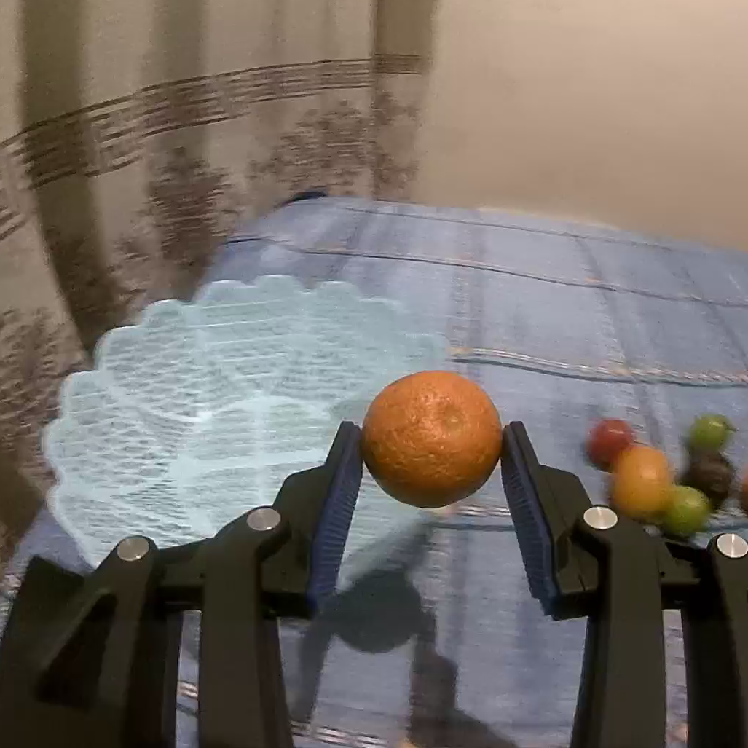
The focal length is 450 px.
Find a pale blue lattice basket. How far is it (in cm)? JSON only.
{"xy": [224, 392], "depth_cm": 26.5}
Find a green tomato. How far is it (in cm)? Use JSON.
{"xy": [690, 508], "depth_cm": 19.9}
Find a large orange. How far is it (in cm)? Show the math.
Pixel: (431, 442)
Endpoints: (362, 439), (501, 439)
Span in pixels = 501 - 362 = 139 px
Real span ~ 3.5 cm
Depth = focal length * real span / span in pixels = 450 * 3.5 / 139 = 11.3 cm
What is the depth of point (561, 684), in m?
0.145
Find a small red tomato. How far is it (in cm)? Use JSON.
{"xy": [609, 438], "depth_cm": 24.4}
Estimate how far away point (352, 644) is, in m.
0.157
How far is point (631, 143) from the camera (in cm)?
100.6
